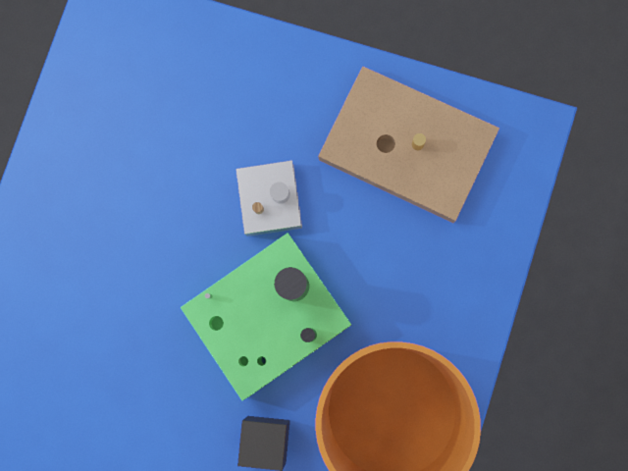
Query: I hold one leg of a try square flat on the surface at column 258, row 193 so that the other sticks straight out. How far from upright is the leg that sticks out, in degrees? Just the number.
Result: 0
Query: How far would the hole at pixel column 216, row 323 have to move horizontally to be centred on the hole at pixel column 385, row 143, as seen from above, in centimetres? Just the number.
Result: 24
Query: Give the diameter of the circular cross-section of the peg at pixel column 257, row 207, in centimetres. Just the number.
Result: 1
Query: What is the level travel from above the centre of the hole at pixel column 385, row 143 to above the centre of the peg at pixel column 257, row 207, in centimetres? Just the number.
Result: 14
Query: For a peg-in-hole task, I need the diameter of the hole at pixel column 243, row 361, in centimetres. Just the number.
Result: 1
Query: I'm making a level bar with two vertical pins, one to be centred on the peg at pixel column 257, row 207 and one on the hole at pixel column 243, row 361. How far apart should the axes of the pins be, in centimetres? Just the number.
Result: 15
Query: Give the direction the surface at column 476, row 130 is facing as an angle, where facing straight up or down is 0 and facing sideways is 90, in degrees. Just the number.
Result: 0
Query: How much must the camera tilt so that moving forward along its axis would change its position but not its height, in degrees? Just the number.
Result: 83
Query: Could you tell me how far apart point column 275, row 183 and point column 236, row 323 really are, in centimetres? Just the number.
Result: 14
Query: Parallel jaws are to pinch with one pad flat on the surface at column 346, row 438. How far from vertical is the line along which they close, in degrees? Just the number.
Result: 0
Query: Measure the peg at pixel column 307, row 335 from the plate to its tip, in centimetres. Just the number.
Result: 4
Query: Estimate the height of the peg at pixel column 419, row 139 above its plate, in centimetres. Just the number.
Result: 2
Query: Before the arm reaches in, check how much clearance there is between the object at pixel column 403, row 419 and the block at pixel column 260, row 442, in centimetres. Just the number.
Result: 3
